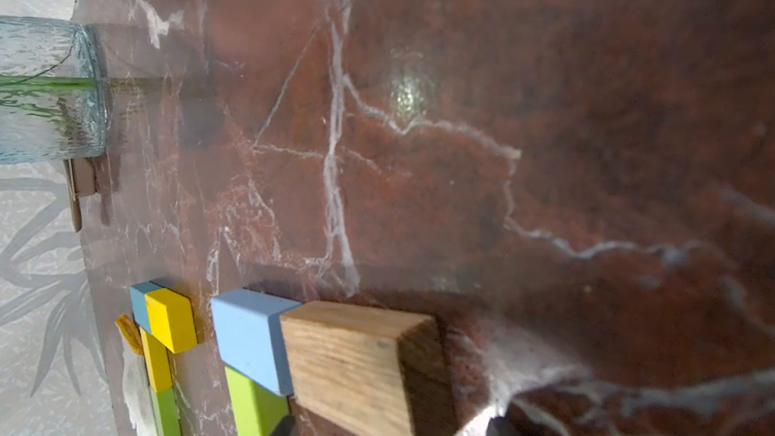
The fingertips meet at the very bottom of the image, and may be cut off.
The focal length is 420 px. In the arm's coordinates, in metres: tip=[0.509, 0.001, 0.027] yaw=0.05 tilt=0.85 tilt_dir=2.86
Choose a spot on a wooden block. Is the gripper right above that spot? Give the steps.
Wooden block: pixel (364, 375)
Going straight down, the gripper lands at: (413, 419)
Offset right in the picture ≈ -0.016 m
Offset up in the picture ≈ 0.004 m
Picture right, in the arm's axes = (cos(yaw), sin(yaw)) = (cos(0.05), sin(0.05)) = (0.999, 0.050)
Picture up, in the arm's axes = (-sin(yaw), cos(yaw)) = (-0.050, 0.999)
Move = offset right × picture right + offset up × picture up = -0.016 × (0.999, 0.050) + 0.004 × (-0.050, 0.999) = (-0.016, 0.003) m
Goal = tip + move = (0.509, 0.001) + (-0.016, 0.003) = (0.493, 0.004) m
Distance to move = √((-0.016)² + 0.003²) = 0.016 m
Lined up (within 0.02 m)? 0.016 < 0.02, so yes
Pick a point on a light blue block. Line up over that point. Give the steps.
Light blue block: pixel (251, 339)
Going straight down, the gripper lands at: (413, 419)
Offset right in the picture ≈ -0.085 m
Offset up in the picture ≈ -0.016 m, after correcting for the viewing angle (in raw pixels, the point is above the landing spot)
Picture right, in the arm's axes = (cos(yaw), sin(yaw)) = (cos(0.05), sin(0.05)) = (0.999, 0.050)
Picture up, in the arm's axes = (-sin(yaw), cos(yaw)) = (-0.050, 0.999)
Move = offset right × picture right + offset up × picture up = -0.085 × (0.999, 0.050) + (-0.016) × (-0.050, 0.999) = (-0.084, -0.020) m
Goal = tip + move = (0.509, 0.001) + (-0.084, -0.020) = (0.425, -0.019) m
Distance to move = √((-0.084)² + (-0.020)²) = 0.086 m
Already lined up (within 0.02 m)? 0.086 ≥ 0.02, so no
